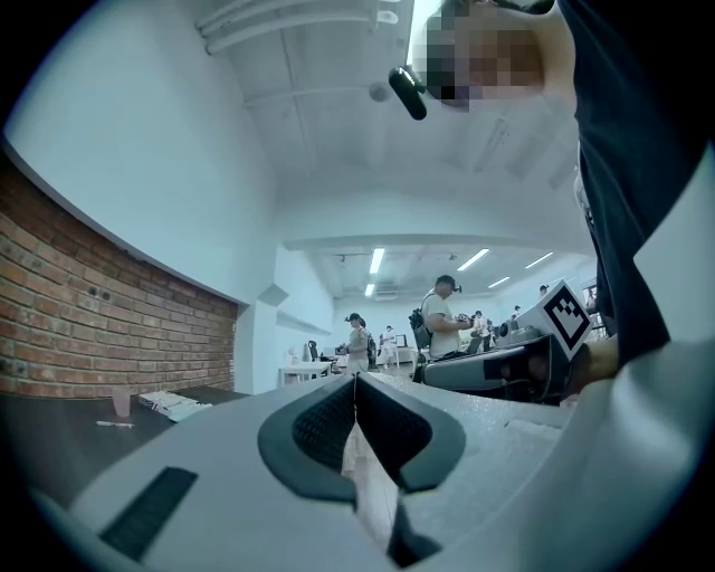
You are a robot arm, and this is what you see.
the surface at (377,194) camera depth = 71.9 in.
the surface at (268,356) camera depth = 57.6 in.
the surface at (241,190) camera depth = 47.3 in.
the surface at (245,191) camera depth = 49.4 in.
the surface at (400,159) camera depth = 75.6 in.
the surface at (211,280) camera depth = 36.3 in.
